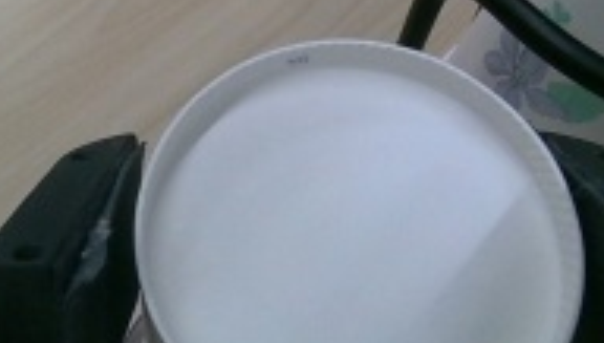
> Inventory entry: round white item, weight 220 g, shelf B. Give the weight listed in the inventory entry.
The listed weight is 220 g.
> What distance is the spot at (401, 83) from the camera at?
Roughly 3.6 in
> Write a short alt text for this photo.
A round white object with a raised rim sits between two black gripper fingers above a light wood-look surface.
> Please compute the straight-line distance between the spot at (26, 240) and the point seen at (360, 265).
Roughly 1.5 in
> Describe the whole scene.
A round white object with a raised rim fills most of the view, with a dark gripper finger on either side of it. Behind it is a light wood-look surface, and at the upper right there is a black bar and a pale material with a grey and green floral print.
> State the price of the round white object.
Can't tell from the photo.
